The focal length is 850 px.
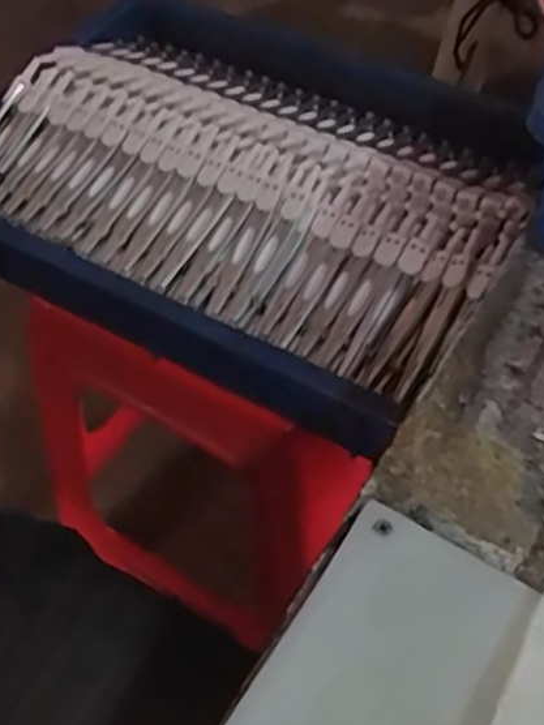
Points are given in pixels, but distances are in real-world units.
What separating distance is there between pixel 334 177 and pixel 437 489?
31.1 cm

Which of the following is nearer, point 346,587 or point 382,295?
point 346,587

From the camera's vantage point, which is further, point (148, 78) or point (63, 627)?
point (148, 78)

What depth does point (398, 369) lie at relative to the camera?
50.1cm

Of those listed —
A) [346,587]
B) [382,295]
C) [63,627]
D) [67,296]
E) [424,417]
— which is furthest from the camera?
[67,296]

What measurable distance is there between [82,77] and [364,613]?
501mm

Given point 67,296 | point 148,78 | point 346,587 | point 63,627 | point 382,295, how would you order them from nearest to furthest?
point 346,587 → point 63,627 → point 382,295 → point 67,296 → point 148,78

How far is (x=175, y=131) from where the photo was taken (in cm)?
60.5

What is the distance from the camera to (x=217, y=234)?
21.87 inches

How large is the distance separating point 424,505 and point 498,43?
0.887m

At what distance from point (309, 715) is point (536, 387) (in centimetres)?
16.3

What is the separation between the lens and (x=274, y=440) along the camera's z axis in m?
0.558

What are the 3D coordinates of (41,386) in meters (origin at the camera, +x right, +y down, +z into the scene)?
(-0.194, 0.020, 0.706)

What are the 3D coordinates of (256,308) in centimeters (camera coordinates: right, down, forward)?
(-1.0, -3.4, 53.8)

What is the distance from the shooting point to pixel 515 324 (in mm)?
362

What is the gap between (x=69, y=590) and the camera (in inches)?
15.98

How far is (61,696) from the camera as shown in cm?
35.6

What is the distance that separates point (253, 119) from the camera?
0.602 m

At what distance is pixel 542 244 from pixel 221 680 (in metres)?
0.240

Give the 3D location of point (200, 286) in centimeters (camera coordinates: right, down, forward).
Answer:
(-4.6, -4.9, 54.8)

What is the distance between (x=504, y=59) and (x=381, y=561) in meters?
0.915

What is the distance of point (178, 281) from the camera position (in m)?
0.555
